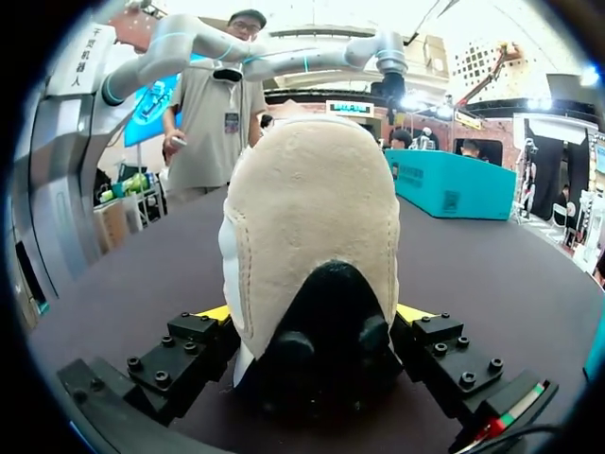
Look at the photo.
What is the direct line distance between the shoe located at <312, 236> and the spot at pixel <290, 104>?
About 765.4 cm.
What's the depth of the shoe located at <312, 236> in this frame?
It's roughly 6.0 cm from the lens.
How long would a straight line from the spot at pixel <370, 245> to the spot at pixel <279, 86> be?
roughly 782.9 cm
closer to camera: the spot at pixel <370, 245> or the spot at pixel <290, 104>?
The spot at pixel <370, 245> is closer.
distance camera the spot at pixel <443, 254>
It's 22.7 cm away.
the depth at the spot at pixel <471, 306>?
Estimated at 13.4 cm.
Can you tell how far the spot at pixel <197, 133> is from the camera?
That's 69.9 cm.
